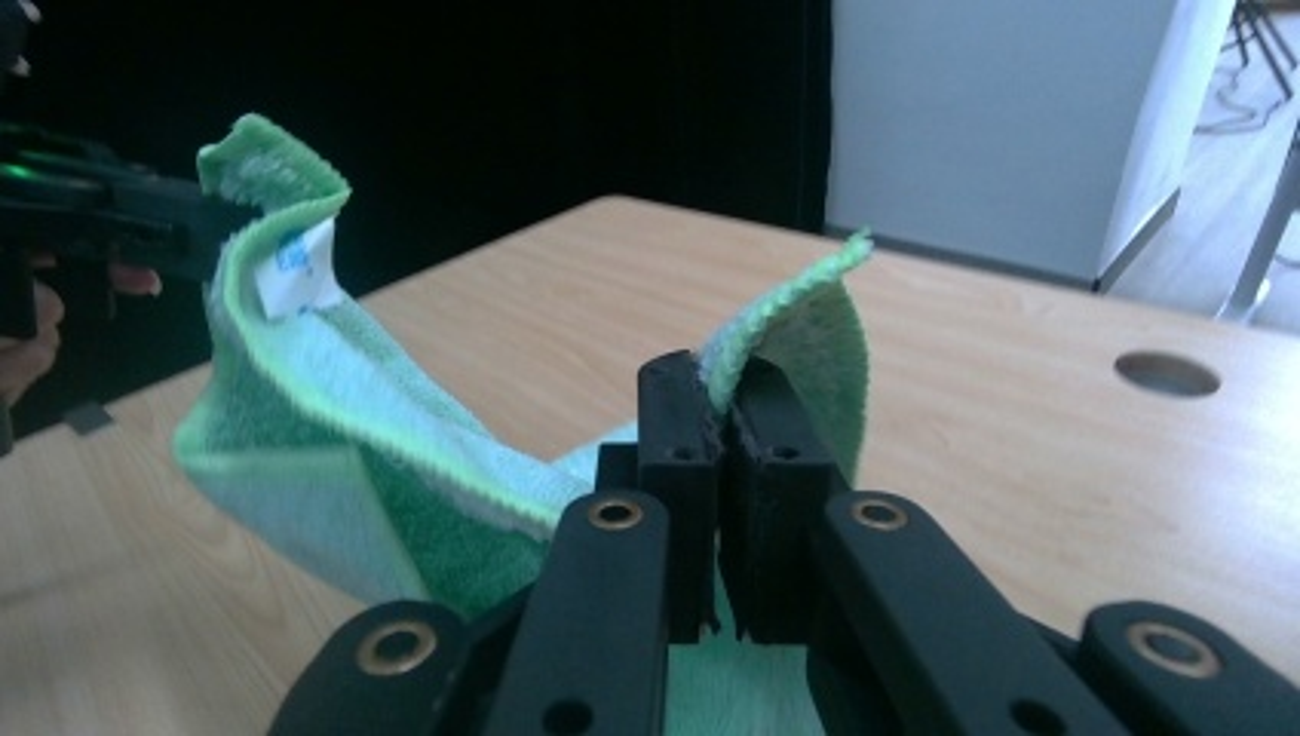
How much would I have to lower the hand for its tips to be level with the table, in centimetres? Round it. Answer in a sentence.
The tool tip's height over the table is 17 cm.

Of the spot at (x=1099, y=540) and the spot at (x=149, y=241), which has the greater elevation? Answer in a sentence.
Of the spot at (x=1099, y=540) and the spot at (x=149, y=241), the spot at (x=149, y=241) is higher.

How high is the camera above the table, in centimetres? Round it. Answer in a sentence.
The camera is 23 cm above the table.

